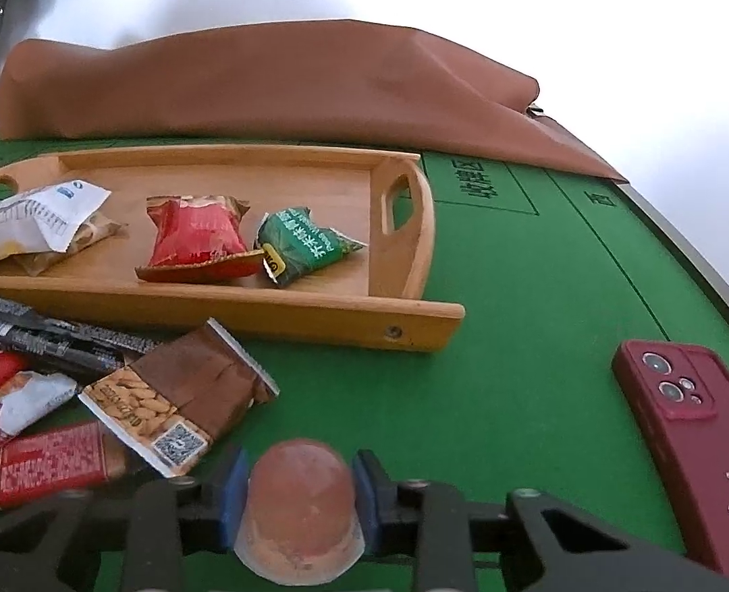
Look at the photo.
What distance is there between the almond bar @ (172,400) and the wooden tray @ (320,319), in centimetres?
7.8 centimetres.

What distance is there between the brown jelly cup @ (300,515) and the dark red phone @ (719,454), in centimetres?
19.1 centimetres.

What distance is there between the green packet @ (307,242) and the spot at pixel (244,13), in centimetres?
89.8 centimetres.

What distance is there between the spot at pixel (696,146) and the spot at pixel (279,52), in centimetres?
98.5 centimetres.

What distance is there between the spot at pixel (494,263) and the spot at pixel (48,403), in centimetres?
27.8 centimetres.

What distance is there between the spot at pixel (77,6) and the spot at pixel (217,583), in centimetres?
126.3 centimetres.

